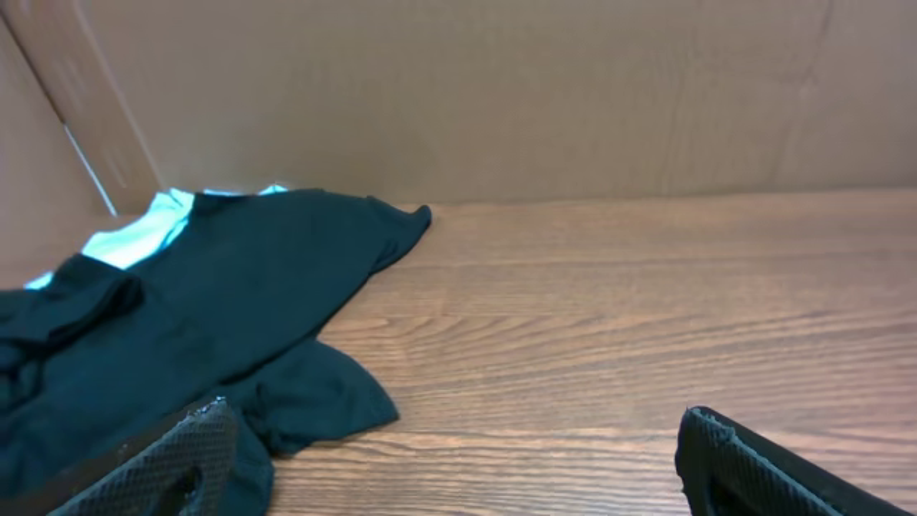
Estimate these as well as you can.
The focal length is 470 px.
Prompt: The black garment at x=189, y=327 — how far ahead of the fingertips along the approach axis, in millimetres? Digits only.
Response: 226

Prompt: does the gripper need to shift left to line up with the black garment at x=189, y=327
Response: yep

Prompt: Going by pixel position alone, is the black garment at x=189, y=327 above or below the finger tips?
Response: above

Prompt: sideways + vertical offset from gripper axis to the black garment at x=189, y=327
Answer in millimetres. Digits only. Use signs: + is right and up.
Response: [-209, -132]

